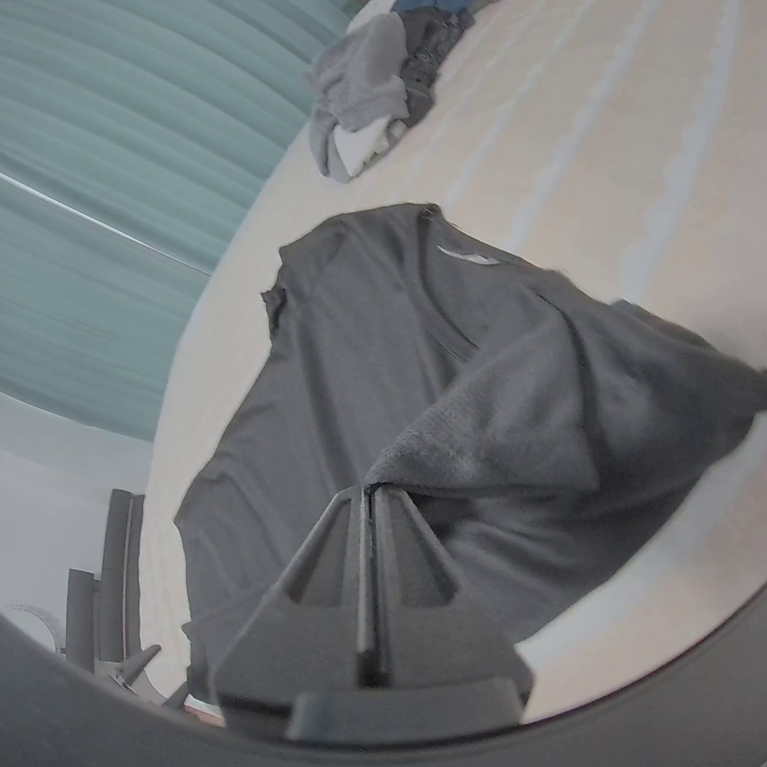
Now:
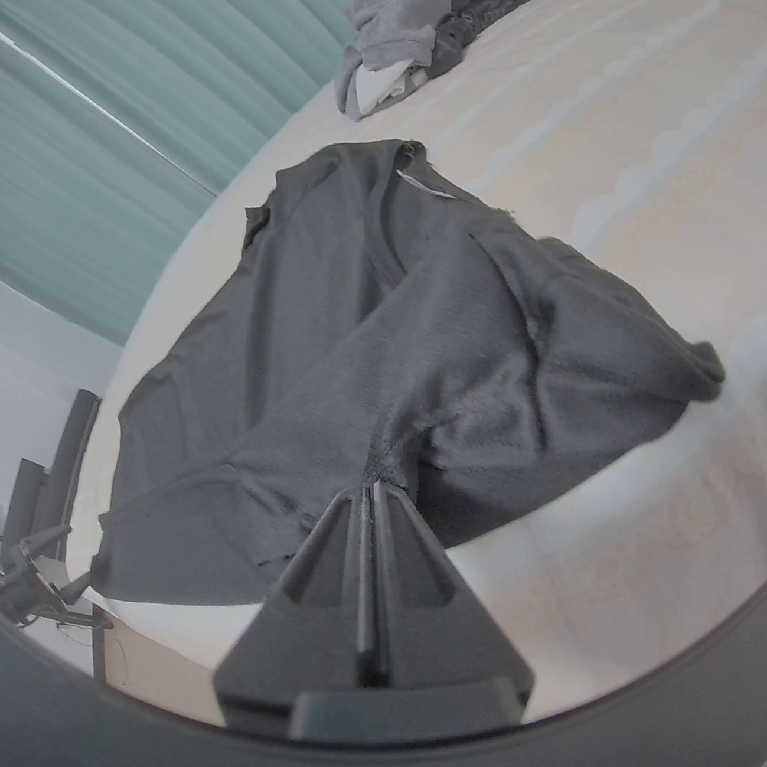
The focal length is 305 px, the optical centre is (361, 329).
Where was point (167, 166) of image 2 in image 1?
[155, 256]
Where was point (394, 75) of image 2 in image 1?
[376, 133]
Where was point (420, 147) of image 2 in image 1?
[436, 208]
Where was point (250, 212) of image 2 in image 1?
[266, 296]
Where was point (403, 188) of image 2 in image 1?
[434, 254]
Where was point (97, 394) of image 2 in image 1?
[134, 492]
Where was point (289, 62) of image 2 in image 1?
[248, 131]
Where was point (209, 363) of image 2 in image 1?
[272, 459]
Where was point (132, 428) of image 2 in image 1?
[195, 532]
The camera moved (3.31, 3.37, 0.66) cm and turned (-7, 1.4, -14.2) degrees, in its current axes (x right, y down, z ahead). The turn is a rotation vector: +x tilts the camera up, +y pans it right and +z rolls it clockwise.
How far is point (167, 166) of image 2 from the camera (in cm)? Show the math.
In image 1: (155, 256)
Lens distortion: too large to triangulate
Depth by eye ≈ 136.5 cm
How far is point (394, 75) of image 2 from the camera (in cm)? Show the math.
In image 1: (376, 133)
Lens distortion: too large to triangulate
Depth by eye ≈ 28.6 cm
